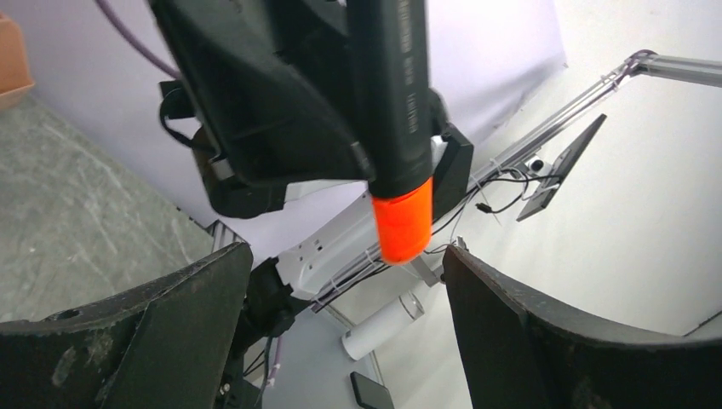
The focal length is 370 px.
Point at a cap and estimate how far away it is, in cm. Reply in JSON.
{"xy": [402, 220], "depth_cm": 12.9}
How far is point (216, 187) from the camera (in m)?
0.278
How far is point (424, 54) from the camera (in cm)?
10.1
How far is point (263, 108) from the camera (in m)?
0.146
